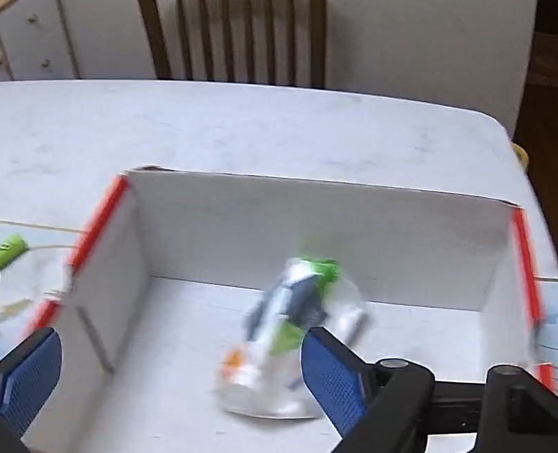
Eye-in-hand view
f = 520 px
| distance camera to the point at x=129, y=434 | 32cm. |
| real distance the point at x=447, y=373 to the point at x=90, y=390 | 25cm. |
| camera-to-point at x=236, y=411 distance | 32cm. |
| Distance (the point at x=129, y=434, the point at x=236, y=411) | 7cm. |
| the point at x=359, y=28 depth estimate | 125cm. |
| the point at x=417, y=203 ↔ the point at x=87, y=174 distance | 36cm. |
